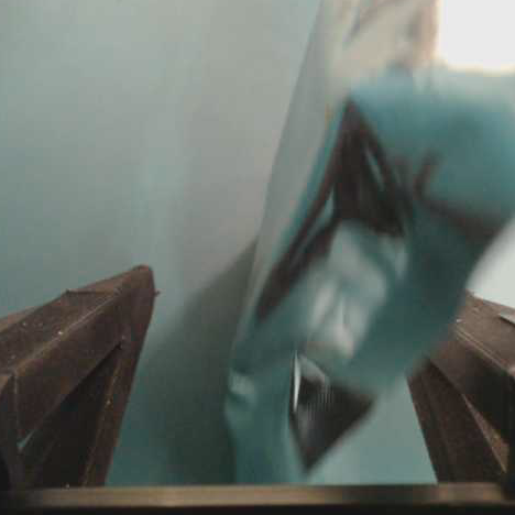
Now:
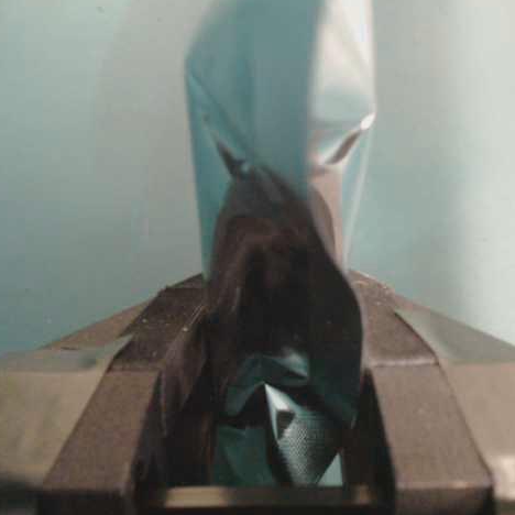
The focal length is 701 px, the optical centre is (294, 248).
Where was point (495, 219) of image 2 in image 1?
[484, 289]
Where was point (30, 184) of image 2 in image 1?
[67, 220]
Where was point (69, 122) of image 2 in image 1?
[106, 166]
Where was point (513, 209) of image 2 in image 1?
[500, 281]
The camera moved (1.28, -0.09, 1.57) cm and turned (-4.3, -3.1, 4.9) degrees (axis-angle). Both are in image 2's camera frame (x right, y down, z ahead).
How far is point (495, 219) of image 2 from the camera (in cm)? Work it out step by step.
Match in image 1: (484, 289)
Lens distortion: small
With the camera's turn undone = (484, 289) rotated by (4.3, 3.1, -4.9) degrees = (526, 218)
Shift in x = 526 - 495 = 31 px
Pixels from centre = 526 - 294 = 232 px
Depth = (focal length * move right - pixels from centre * move ahead) / shift = (701 * 1.28 - 232 * 1.57) / 31 = (897.28 - 364.24) / 31 = 533.04 / 31 = 17.2 cm
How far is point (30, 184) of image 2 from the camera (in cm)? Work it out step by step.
Match in image 1: (67, 220)
Lens distortion: small
With the camera's turn undone = (67, 220) rotated by (4.3, 3.1, -4.9) degrees = (103, 186)
Shift in x = 103 - 30 = 73 px
Pixels from centre = 103 - 294 = -191 px
Depth = (focal length * move right - pixels from centre * move ahead) / shift = (701 * 1.28 - (-191) * 1.57) / 73 = (897.28 - (-299.87)) / 73 = 1197.15 / 73 = 16.4 cm
